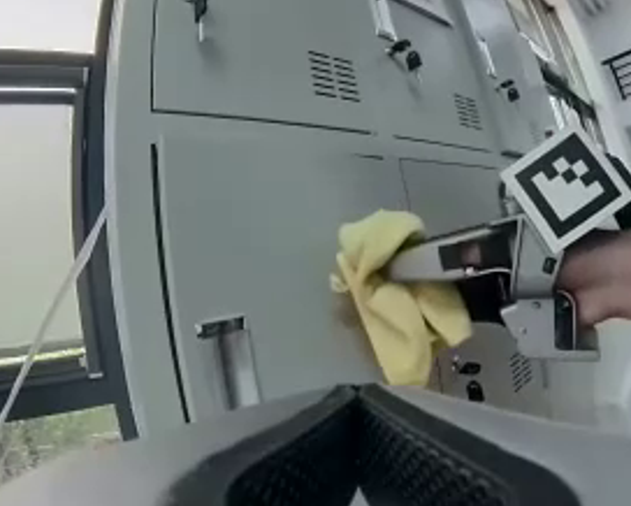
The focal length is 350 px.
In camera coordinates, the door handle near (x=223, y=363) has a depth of 10.5 inches.
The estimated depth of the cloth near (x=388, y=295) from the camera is 11.4 inches.
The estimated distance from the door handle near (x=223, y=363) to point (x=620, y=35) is 291.1 inches.
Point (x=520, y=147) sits 24.9 inches from the camera.
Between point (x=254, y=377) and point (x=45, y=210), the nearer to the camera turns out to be point (x=254, y=377).
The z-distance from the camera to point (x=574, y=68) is 160.4 inches.
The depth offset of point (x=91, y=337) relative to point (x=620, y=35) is -125.0 inches.
